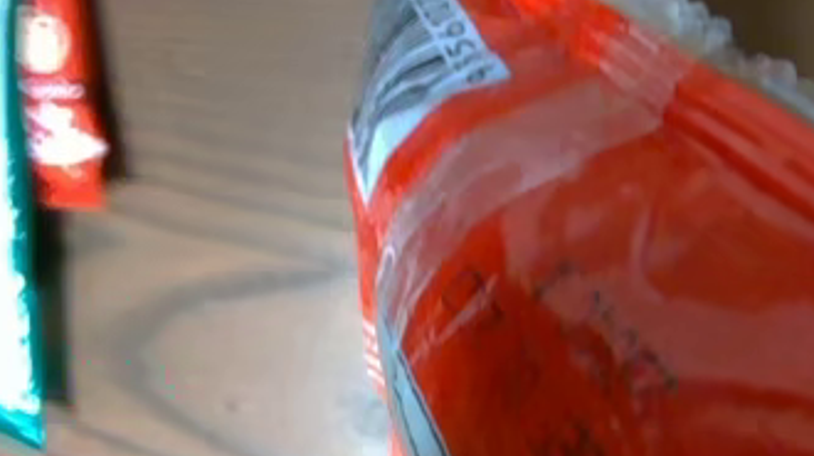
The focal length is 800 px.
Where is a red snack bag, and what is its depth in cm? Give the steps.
Position in the image: (67, 146)
Opposite edges: (23, 9), (84, 1)
Apparent size = sqrt((84 - 23)**2 + (9 - 1)**2) = 62 px
Actual size ~ 1.8 cm
Depth = focal length * actual size / apparent size = 800 * 1.8 / 62 = 23.2 cm
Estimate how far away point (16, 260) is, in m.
0.248
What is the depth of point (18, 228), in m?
0.245
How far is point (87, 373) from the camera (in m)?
0.271
